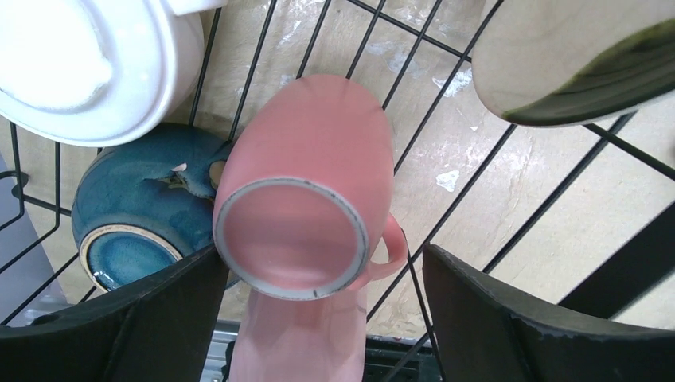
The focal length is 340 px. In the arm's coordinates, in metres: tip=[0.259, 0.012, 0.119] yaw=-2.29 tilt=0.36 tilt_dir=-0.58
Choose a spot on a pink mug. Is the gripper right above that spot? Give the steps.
Pink mug: at (306, 175)
Where the gripper would land: (325, 249)
Gap right in the picture ≈ -0.004 m
Gap up in the picture ≈ 0.043 m
Picture right, in the arm's axes = (cos(yaw), sin(yaw)) = (cos(-2.29), sin(-2.29)) = (-0.659, -0.752)
Picture up, in the arm's axes = (-sin(yaw), cos(yaw)) = (0.752, -0.659)
Move = gap right * picture right + gap up * picture up = -0.004 * (-0.659, -0.752) + 0.043 * (0.752, -0.659) = (0.035, -0.025) m
New position = tip + move = (0.259, 0.012) + (0.035, -0.025) = (0.294, -0.013) m
Distance to move = sqrt(0.035^2 + (-0.025)^2) = 0.043 m
Lined up (within 0.02 m)? 0.043 >= 0.02, so no
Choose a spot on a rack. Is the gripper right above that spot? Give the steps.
Rack: at (470, 187)
Where the gripper would land: (325, 249)
Gap right in the picture ≈ 0.098 m
Gap up in the picture ≈ -0.023 m, ignoring height (the point only appears above the landing spot because of the viewpoint)
Picture right, in the arm's axes = (cos(yaw), sin(yaw)) = (cos(-2.29), sin(-2.29)) = (-0.659, -0.752)
Picture up, in the arm's axes = (-sin(yaw), cos(yaw)) = (0.752, -0.659)
Move = gap right * picture right + gap up * picture up = 0.098 * (-0.659, -0.752) + (-0.023) * (0.752, -0.659) = (-0.082, -0.059) m
New position = tip + move = (0.259, 0.012) + (-0.082, -0.059) = (0.177, -0.047) m
Distance to move = sqrt((-0.082)^2 + (-0.059)^2) = 0.101 m
Lined up (within 0.02 m)? 0.101 >= 0.02, so no
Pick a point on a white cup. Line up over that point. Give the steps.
White cup: at (75, 64)
Where the gripper would land: (325, 249)
Gap right in the picture ≈ -0.112 m
Gap up in the picture ≈ 0.070 m
Picture right, in the arm's axes = (cos(yaw), sin(yaw)) = (cos(-2.29), sin(-2.29)) = (-0.659, -0.752)
Picture up, in the arm's axes = (-sin(yaw), cos(yaw)) = (0.752, -0.659)
Move = gap right * picture right + gap up * picture up = -0.112 * (-0.659, -0.752) + 0.070 * (0.752, -0.659) = (0.126, 0.038) m
New position = tip + move = (0.259, 0.012) + (0.126, 0.038) = (0.385, 0.050) m
Distance to move = sqrt(0.126^2 + 0.038^2) = 0.132 m
Lined up before moving (within 0.02 m)? 0.132 >= 0.02, so no
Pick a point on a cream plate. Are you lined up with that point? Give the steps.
Cream plate: at (558, 56)
Where the gripper would land: (325, 249)
Gap right in the picture ≈ 0.096 m
Gap up in the picture ≈ 0.077 m
Picture right, in the arm's axes = (cos(yaw), sin(yaw)) = (cos(-2.29), sin(-2.29)) = (-0.659, -0.752)
Picture up, in the arm's axes = (-sin(yaw), cos(yaw)) = (0.752, -0.659)
Move = gap right * picture right + gap up * picture up = 0.096 * (-0.659, -0.752) + 0.077 * (0.752, -0.659) = (-0.005, -0.123) m
New position = tip + move = (0.259, 0.012) + (-0.005, -0.123) = (0.254, -0.111) m
Distance to move = sqrt((-0.005)^2 + (-0.123)^2) = 0.123 m
Lined up (within 0.02 m)? 0.123 >= 0.02, so no
